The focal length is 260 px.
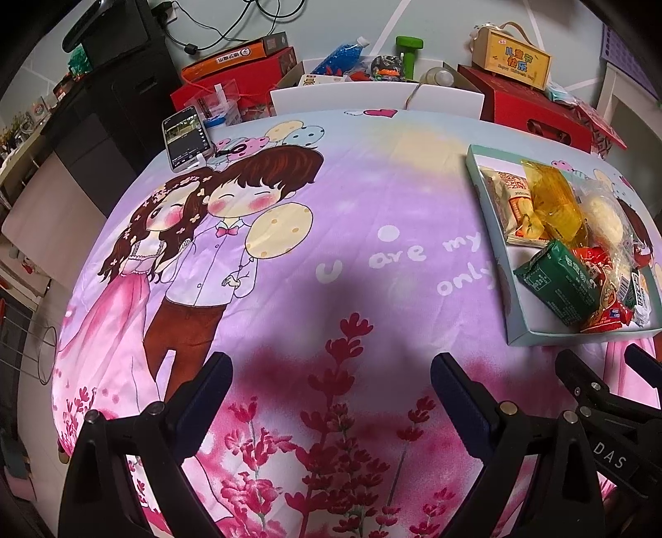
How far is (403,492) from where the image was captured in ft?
0.385

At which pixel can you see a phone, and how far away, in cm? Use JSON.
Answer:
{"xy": [186, 138], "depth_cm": 33.2}

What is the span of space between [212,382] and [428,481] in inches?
5.69

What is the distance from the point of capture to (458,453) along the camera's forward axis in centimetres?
12.5

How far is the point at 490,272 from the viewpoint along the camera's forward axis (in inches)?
7.29

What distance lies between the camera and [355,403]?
0.505ft

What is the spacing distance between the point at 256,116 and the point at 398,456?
69.4 cm

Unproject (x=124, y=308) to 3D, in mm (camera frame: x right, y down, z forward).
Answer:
(-226, 26, 213)

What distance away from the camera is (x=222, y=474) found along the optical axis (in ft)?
0.441

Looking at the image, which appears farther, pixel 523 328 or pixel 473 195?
pixel 473 195

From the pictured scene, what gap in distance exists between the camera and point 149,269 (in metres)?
0.233

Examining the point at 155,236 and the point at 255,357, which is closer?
the point at 255,357

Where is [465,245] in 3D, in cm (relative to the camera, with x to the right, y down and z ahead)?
(12.0, -3.5, 20.1)

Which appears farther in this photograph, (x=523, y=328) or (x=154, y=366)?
(x=154, y=366)

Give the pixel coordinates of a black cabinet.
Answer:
(120, 83)

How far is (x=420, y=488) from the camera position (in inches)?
4.61

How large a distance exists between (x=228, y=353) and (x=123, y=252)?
0.758 feet

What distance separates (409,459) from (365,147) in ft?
1.068

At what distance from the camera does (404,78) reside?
0.470m
